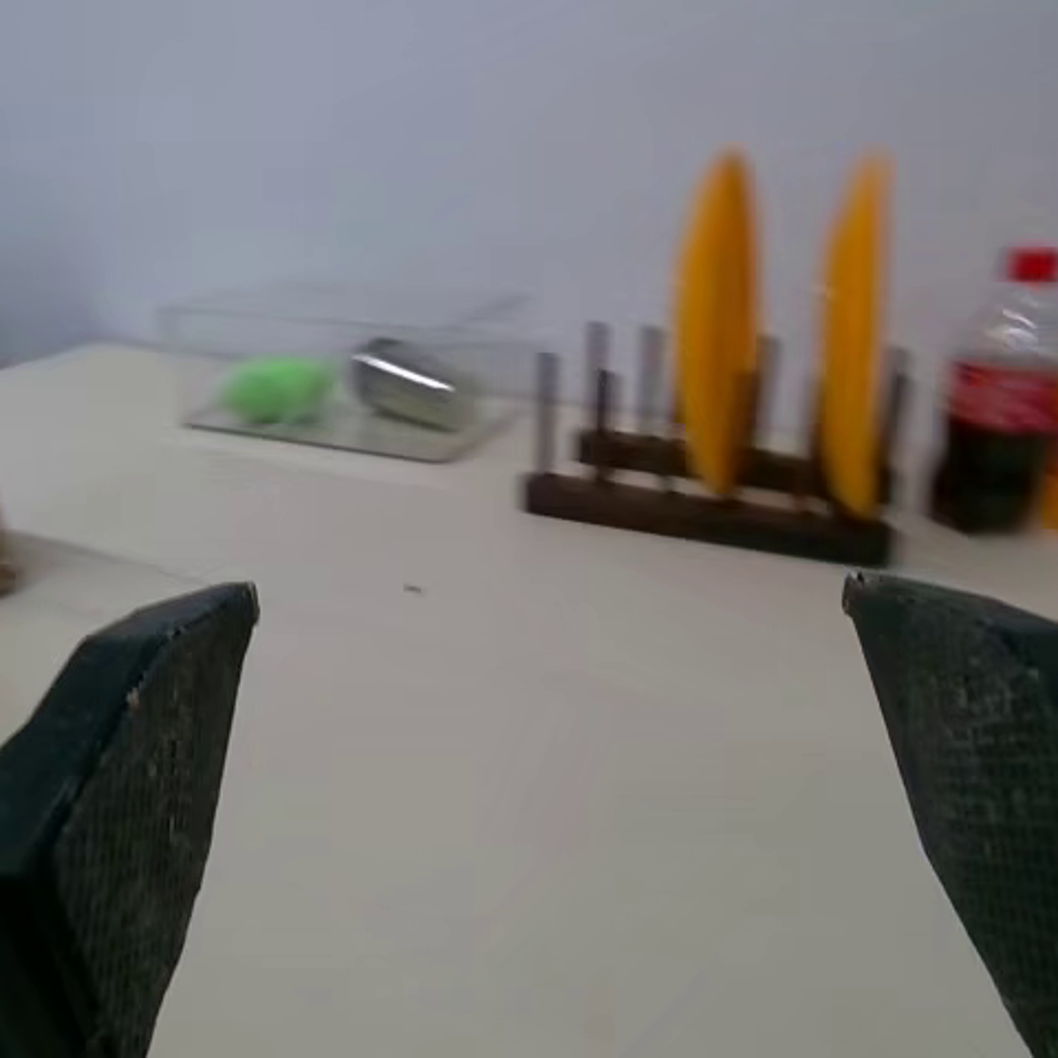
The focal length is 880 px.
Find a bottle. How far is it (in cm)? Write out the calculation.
Position in the image: (1015, 351)
Edges: (980, 532), (1029, 247)
Apparent size = √((1029 - 980)² + (532 - 247)²) = 289 px
Physical size ≈ 15.3 cm
Distance from the camera = focal length × physical size / apparent size = 880 × 15.3 / 289 = 46.6 cm
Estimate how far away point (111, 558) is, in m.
0.469
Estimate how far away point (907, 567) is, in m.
0.457
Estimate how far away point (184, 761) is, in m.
0.080
